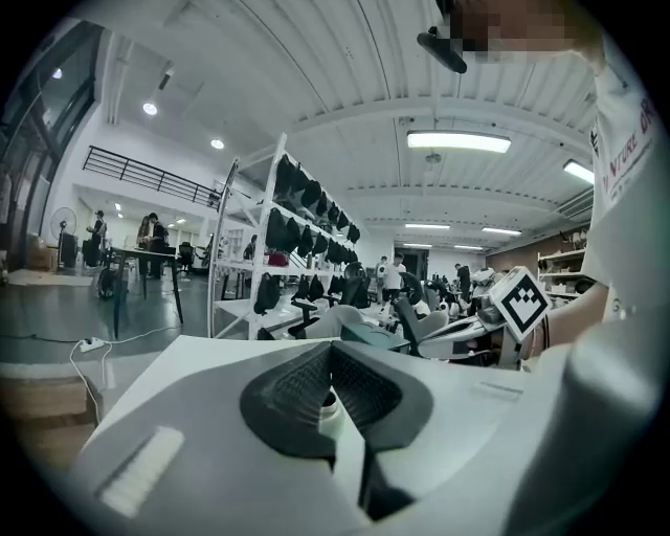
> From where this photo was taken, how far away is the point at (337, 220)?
1.93 m
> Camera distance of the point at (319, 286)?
1.52 m
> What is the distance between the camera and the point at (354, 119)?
1.42 m
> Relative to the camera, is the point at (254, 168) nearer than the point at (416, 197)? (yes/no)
yes
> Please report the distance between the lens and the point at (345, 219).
2.05 m
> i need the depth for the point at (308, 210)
1.69 m
